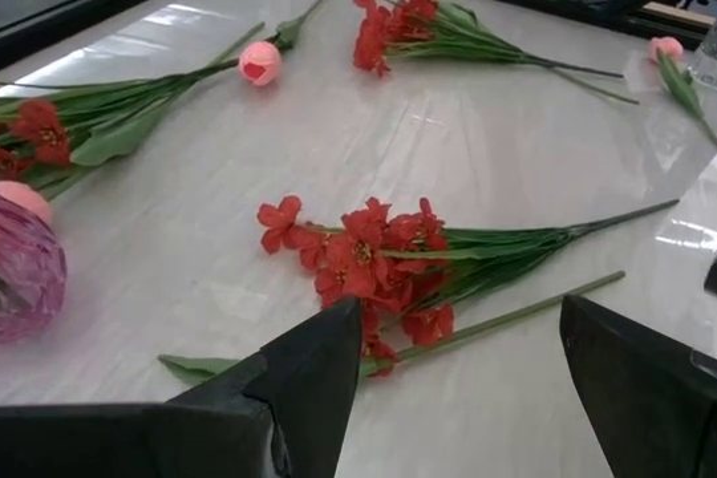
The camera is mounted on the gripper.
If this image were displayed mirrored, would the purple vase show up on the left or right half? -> right
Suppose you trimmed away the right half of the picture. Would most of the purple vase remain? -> yes
